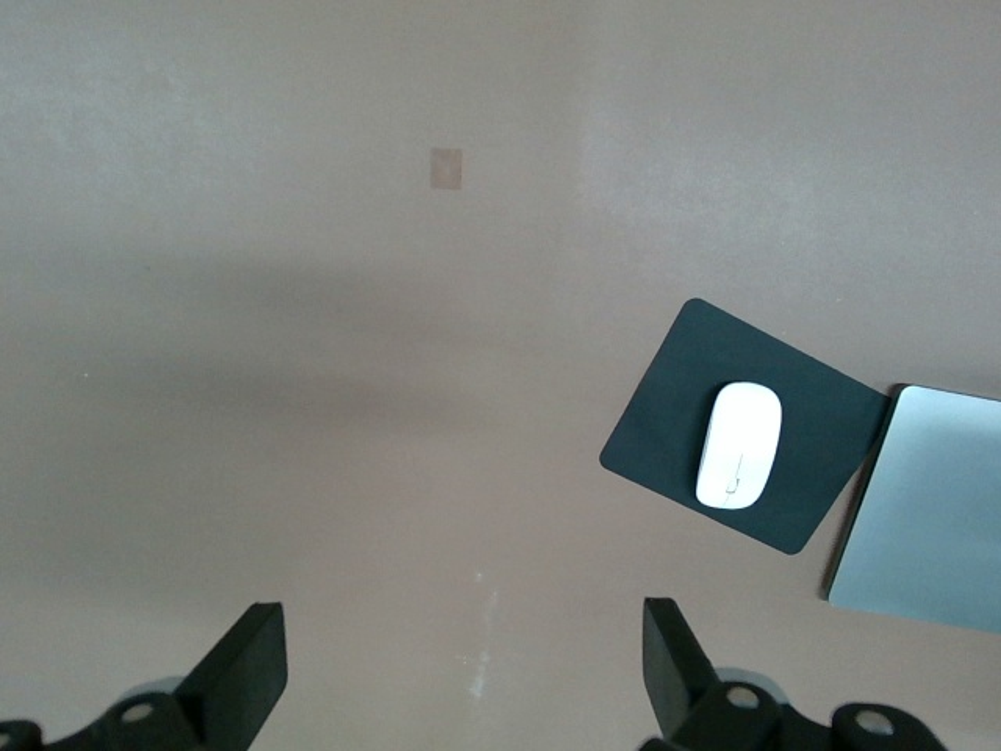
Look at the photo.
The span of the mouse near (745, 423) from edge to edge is 59 millimeters.
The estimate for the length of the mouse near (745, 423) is 111 millimeters.
